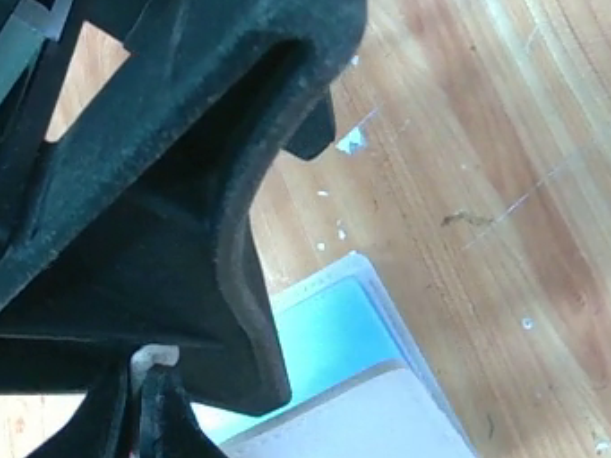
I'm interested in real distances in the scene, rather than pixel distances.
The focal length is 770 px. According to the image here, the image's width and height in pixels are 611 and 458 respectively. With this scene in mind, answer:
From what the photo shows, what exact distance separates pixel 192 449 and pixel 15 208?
0.042 m

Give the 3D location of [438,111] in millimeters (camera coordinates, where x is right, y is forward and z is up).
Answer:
(41, 265, 38)

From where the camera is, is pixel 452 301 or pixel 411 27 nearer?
pixel 452 301

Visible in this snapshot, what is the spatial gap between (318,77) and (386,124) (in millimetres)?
191

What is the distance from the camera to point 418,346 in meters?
0.249

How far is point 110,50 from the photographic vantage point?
0.976 ft

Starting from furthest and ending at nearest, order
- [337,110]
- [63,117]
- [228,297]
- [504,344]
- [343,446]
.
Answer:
[63,117]
[337,110]
[504,344]
[343,446]
[228,297]

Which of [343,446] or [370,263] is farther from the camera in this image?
[370,263]

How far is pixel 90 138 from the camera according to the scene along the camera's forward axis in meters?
0.098

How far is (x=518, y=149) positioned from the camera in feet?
0.842

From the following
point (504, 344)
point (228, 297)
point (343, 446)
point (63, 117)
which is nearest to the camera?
point (228, 297)

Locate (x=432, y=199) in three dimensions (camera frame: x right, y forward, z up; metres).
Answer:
(0.039, 0.259, 0.009)

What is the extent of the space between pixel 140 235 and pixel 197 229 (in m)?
0.014

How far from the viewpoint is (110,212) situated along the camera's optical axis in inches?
4.48

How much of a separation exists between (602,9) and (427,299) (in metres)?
0.104

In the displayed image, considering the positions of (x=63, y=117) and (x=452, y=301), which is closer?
(x=452, y=301)

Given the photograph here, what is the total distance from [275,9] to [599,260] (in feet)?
0.640

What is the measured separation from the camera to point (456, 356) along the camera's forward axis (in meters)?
0.246

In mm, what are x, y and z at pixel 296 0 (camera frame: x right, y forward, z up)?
(-1, 72, 21)

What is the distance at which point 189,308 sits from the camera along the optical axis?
0.137 m

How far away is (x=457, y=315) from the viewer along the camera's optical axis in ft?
0.815

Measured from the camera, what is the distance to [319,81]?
0.261ft

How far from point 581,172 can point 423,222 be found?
4.8 centimetres
